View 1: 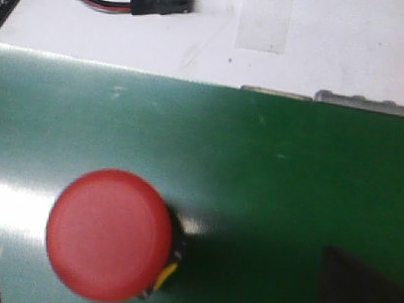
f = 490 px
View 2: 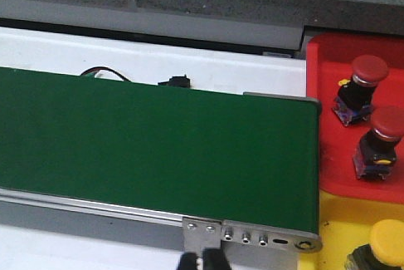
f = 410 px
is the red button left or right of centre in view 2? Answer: right
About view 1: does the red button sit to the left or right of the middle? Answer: left
